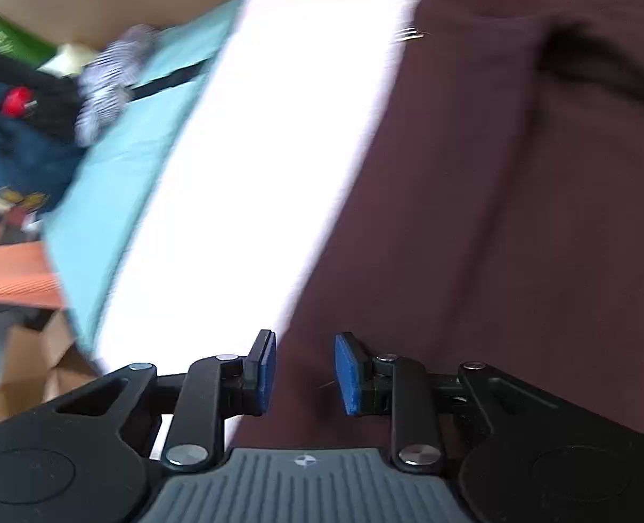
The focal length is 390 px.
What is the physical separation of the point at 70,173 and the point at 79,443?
0.738 meters

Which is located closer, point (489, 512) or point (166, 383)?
point (489, 512)

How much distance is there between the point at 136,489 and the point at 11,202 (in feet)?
2.713

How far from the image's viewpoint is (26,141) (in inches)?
21.54

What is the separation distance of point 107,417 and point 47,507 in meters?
0.025

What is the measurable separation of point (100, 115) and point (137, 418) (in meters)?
0.665

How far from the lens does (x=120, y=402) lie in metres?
0.069

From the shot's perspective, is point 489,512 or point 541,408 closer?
point 489,512

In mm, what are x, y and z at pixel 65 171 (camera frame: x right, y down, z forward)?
(-480, -168, 613)

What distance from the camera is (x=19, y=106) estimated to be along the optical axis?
1.685ft

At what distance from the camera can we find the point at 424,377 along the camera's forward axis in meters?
0.086

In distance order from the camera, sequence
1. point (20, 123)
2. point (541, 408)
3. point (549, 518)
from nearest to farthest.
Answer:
point (549, 518)
point (541, 408)
point (20, 123)

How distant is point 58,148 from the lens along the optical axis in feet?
1.936

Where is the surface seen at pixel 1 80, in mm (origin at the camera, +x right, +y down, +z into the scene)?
(-583, -328, 483)

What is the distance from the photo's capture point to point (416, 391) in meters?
0.080

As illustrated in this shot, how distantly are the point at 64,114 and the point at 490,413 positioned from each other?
2.574ft

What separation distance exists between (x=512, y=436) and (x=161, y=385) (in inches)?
2.96

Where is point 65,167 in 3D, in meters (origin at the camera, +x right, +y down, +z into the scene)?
(-0.479, -0.174, 0.609)

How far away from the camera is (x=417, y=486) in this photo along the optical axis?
0.167 feet

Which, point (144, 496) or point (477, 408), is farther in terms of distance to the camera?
point (477, 408)

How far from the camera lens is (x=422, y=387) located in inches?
3.22

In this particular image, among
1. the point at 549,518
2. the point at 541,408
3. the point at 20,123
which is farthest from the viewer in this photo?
the point at 20,123

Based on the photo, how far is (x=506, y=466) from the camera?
2.06 inches
